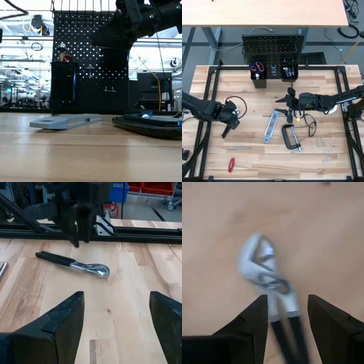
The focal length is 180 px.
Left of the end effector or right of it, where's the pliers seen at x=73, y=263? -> Left.
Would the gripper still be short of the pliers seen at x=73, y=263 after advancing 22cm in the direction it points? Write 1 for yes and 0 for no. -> 1
